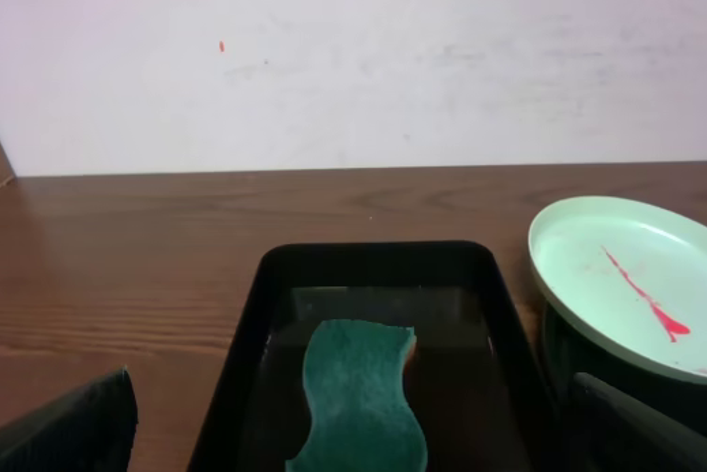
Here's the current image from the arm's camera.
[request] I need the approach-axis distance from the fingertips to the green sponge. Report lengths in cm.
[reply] 8.7 centimeters
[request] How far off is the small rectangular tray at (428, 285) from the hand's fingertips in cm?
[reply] 29.3 centimeters
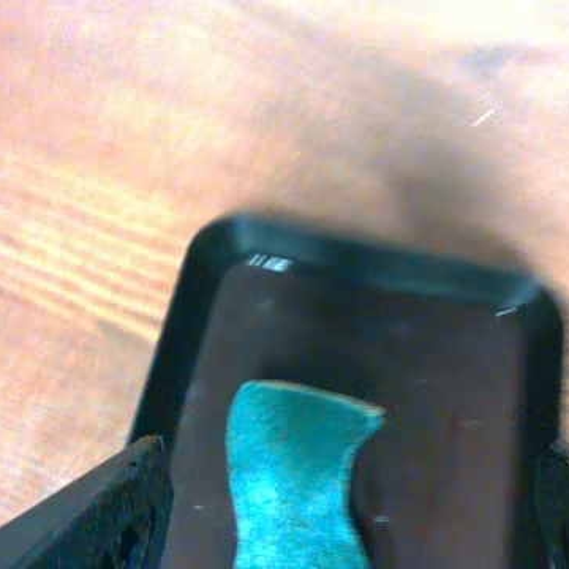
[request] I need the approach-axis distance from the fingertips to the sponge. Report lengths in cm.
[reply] 10.9 centimeters
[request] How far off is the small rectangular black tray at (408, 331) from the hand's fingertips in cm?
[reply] 18.7 centimeters
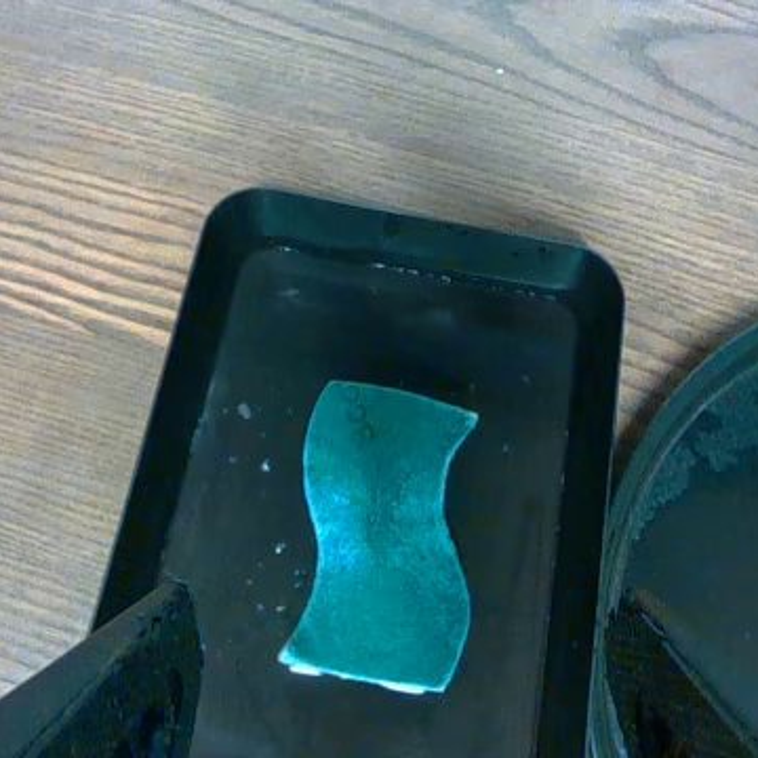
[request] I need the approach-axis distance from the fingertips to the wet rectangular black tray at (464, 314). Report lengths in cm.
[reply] 24.2 centimeters
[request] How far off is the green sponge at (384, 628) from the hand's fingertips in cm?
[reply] 17.5 centimeters
